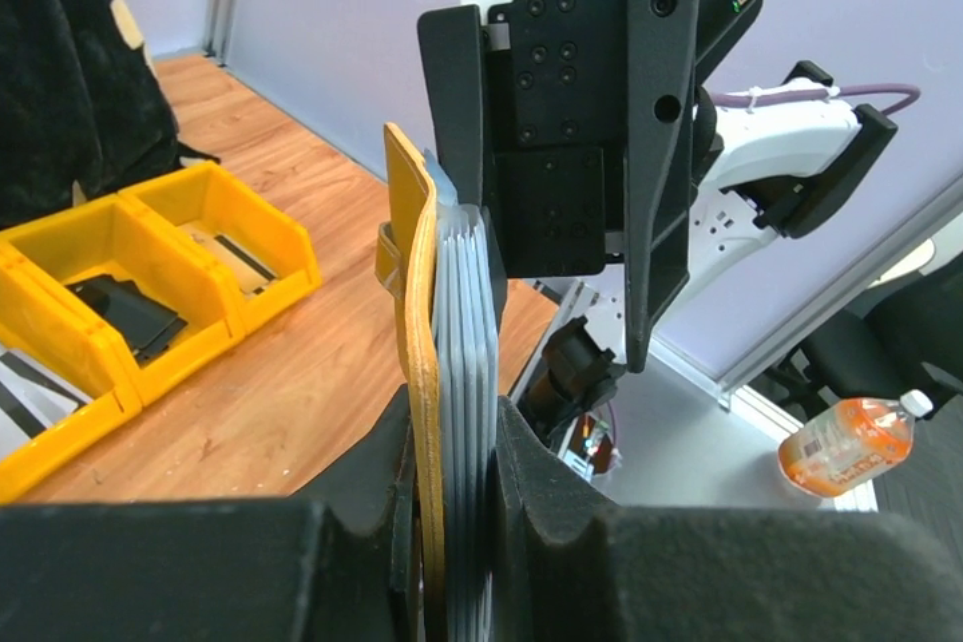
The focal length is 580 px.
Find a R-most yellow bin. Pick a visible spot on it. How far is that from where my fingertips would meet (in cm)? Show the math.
Where the fingertips would meet: at (463, 399), depth ≈ 14.9 cm
R-most yellow bin: at (202, 197), depth ≈ 65.2 cm
Ahead = object depth − fingertip depth = 65.2 − 14.9 = 50.3 cm
Right of the fingertips ≈ -29.9 cm
Down from the fingertips ≈ -16.6 cm
Total distance = √(ahead² + right² + down²) = √(50.3² + (-29.9)² + (-16.6)²) = 60.8 cm
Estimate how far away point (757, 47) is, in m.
0.68
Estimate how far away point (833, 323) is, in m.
2.28
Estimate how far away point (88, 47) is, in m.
0.52
